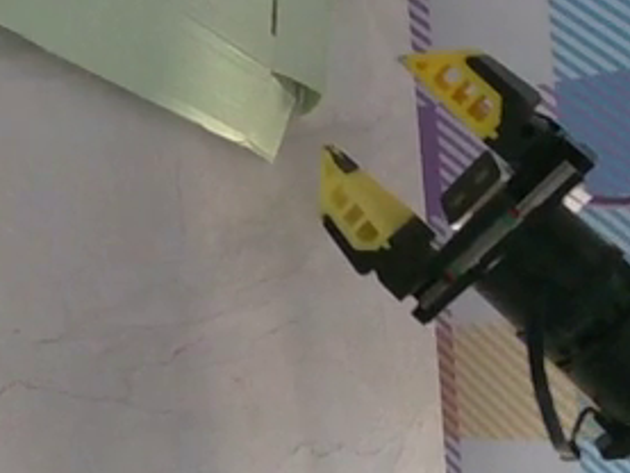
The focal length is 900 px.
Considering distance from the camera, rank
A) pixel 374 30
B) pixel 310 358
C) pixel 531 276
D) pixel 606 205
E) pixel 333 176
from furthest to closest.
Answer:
pixel 606 205 > pixel 374 30 > pixel 310 358 > pixel 333 176 > pixel 531 276

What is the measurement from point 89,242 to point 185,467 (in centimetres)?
11.0

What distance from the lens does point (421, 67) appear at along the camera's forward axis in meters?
0.432

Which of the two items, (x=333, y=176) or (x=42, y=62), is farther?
(x=333, y=176)

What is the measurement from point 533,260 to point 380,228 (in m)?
0.070

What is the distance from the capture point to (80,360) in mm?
328

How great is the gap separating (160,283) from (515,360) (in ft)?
1.312

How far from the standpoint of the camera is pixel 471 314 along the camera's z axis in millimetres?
720

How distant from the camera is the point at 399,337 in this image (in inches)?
23.42

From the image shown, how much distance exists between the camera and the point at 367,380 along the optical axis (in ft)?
1.795

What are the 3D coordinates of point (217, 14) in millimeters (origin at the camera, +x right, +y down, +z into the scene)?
(-43, -96, 394)

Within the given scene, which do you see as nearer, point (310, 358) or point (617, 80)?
point (310, 358)

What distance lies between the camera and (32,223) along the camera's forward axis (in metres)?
0.314

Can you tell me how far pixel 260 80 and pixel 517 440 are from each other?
0.401 metres

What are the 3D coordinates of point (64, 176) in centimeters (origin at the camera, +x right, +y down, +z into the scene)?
(-9.4, -2.3, 33.0)

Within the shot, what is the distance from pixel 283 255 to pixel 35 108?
7.22 inches

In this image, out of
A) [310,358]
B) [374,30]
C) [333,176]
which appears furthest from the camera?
[374,30]

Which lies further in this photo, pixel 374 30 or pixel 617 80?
pixel 617 80

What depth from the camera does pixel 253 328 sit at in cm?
44.0

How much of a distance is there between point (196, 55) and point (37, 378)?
0.516ft

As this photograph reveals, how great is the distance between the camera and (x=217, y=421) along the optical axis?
0.404 meters

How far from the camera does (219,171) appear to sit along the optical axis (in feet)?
1.396

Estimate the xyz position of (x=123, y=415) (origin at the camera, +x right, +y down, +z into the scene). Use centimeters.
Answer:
(-7.6, 7.1, 34.8)
